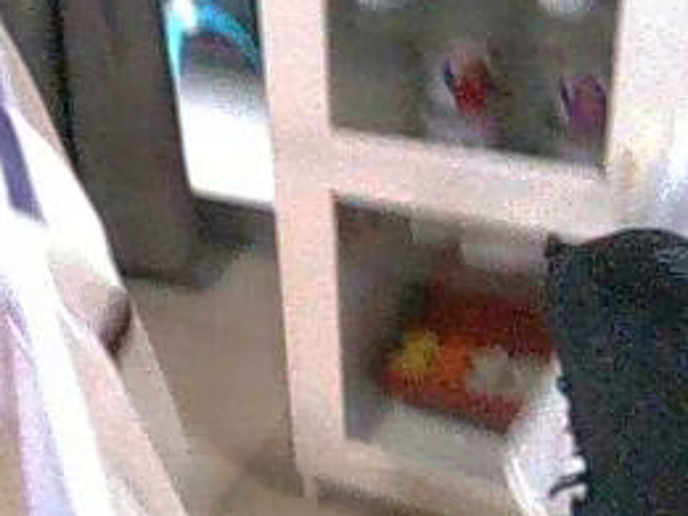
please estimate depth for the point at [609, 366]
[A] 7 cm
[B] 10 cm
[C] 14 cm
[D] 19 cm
B
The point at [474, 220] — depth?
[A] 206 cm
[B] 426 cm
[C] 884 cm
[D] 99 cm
D
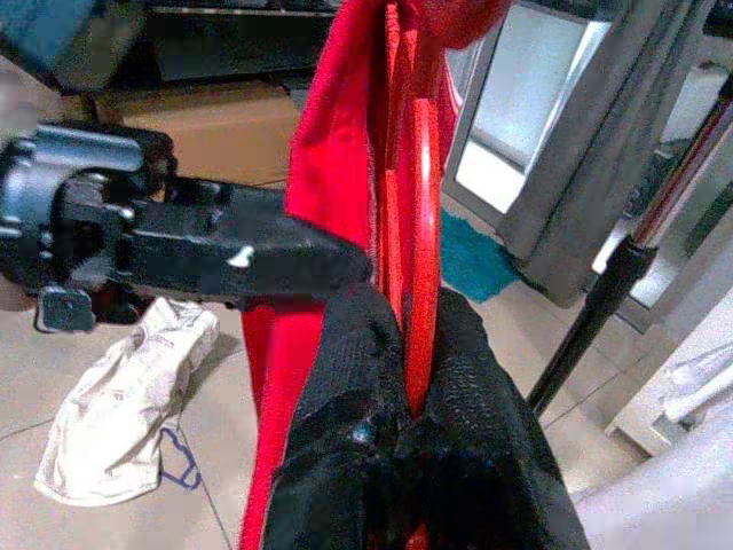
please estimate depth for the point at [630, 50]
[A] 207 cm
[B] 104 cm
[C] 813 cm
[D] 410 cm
B
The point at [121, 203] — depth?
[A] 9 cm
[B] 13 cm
B
